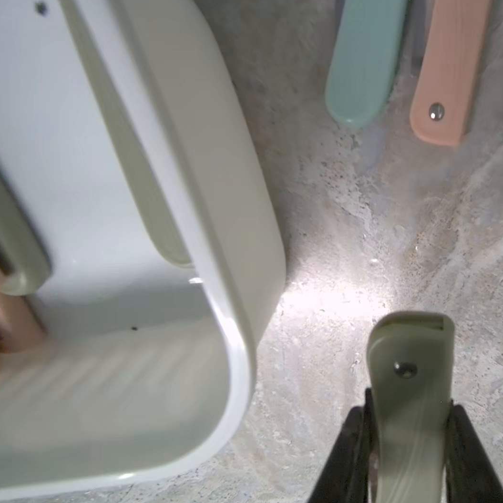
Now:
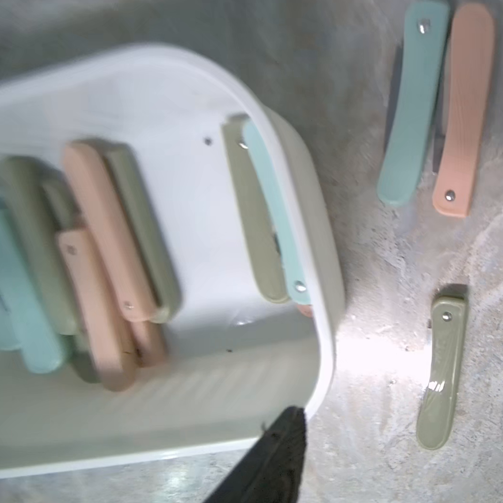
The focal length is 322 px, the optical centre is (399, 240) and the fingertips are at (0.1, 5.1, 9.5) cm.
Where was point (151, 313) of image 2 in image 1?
out of view
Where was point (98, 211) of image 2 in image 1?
out of view
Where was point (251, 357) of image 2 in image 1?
[165, 336]
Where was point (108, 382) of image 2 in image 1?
out of view
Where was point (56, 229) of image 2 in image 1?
out of view
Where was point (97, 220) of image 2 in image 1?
out of view
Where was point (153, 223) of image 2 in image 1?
out of view
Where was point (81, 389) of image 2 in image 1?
out of view
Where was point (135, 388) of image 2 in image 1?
[0, 381]
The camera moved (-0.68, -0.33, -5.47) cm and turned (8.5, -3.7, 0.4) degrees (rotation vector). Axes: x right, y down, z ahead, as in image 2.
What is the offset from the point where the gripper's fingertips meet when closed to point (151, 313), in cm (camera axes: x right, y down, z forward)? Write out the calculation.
In image 1: out of view, so can't triangulate
Depth ≈ 19.2 cm
Right of the camera ≈ -14.8 cm
Down from the camera ≈ 4.1 cm
From the fingertips = (right, down, depth) - fingertips = (-14.8, 4.1, 19.2) - (0.1, 5.1, 9.5) = (-14.9, -1.0, 9.7) cm
Between the fingers? no
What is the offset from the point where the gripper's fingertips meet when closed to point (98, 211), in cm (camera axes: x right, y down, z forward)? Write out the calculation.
In image 1: out of view, so can't triangulate
Depth ≈ 17.9 cm
Right of the camera = (x - centre x) · depth / focal length = (98 - 399) · 17.9 / 322 = -16.7 cm
Down from the camera = (y - centre y) · depth / focal length = (211 - 240) · 17.9 / 322 = -1.6 cm
From the fingertips = (right, down, depth) - fingertips = (-16.7, -1.6, 17.9) - (0.1, 5.1, 9.5) = (-16.8, -6.7, 8.4) cm
Between the fingers? no
